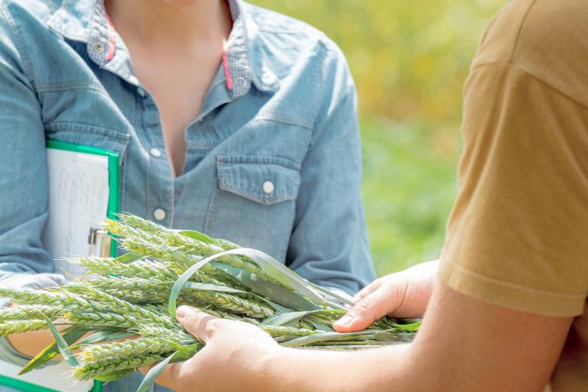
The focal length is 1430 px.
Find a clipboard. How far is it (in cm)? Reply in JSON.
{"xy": [62, 240], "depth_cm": 169.8}
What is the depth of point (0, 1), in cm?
170.4
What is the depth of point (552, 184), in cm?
114.2
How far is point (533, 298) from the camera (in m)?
1.153
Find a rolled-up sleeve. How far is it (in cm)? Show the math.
Pixel: (331, 189)
Endpoints: (330, 286), (336, 47)
Size in pixels = sqrt((336 - 330)^2 + (286 - 47)^2) = 239 px
Actual size ≈ 29.9 cm
Distance from the camera = focal length * actual size / size in pixels = 1430 * 29.9 / 239 = 178.9 cm
